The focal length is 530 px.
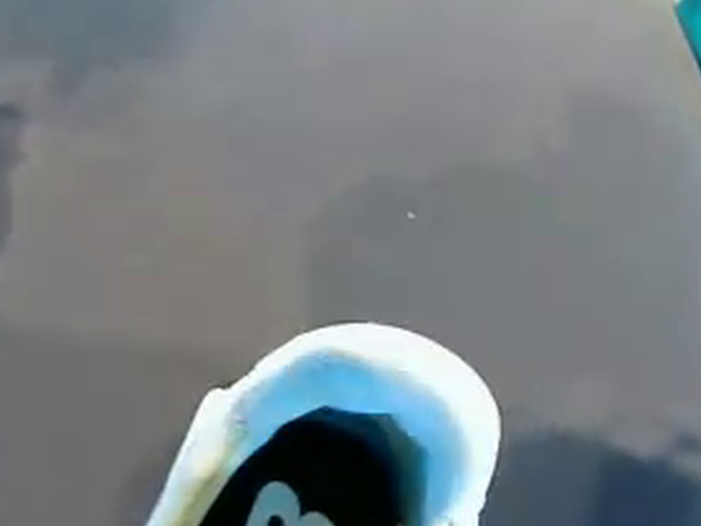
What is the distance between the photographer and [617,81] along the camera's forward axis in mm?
349

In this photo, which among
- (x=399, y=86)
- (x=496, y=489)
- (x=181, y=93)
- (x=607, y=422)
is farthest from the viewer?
(x=399, y=86)

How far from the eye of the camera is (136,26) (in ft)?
0.882

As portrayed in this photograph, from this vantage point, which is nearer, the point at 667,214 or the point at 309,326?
the point at 309,326

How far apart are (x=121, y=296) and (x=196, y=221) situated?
0.149 feet

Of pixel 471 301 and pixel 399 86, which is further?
pixel 399 86

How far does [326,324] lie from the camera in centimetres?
21.0

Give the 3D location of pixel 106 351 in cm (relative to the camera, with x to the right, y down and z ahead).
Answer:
(-9.4, 3.2, 18.5)

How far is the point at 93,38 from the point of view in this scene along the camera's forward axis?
0.259 meters

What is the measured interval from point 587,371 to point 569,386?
0.047ft

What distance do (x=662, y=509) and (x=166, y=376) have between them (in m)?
0.242

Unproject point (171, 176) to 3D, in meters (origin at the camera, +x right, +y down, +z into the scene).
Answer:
(-0.079, -0.041, 0.226)

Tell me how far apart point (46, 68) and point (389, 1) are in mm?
214

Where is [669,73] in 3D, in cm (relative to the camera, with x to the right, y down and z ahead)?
(28.4, -18.1, 38.8)

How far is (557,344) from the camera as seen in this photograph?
0.232m

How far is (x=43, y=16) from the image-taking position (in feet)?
0.865

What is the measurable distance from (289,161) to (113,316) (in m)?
0.106

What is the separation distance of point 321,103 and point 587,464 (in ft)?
0.704

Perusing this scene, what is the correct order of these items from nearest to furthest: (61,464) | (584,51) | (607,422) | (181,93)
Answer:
(61,464) < (607,422) < (181,93) < (584,51)

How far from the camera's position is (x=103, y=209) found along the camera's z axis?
0.212m

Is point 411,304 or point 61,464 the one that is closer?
point 61,464

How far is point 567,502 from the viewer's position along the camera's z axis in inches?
7.88

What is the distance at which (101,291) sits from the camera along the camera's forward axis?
19.5 cm
